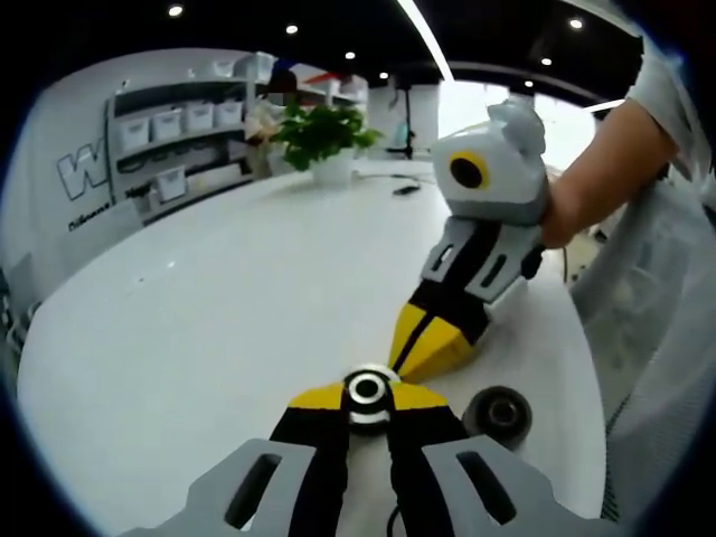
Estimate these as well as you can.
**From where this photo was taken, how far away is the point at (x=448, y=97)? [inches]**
The camera is 146.2 in from the point at (x=448, y=97).

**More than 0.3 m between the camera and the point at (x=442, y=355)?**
no

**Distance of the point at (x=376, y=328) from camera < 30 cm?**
yes

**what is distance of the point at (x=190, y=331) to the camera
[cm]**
The point at (x=190, y=331) sits about 18.3 cm away.

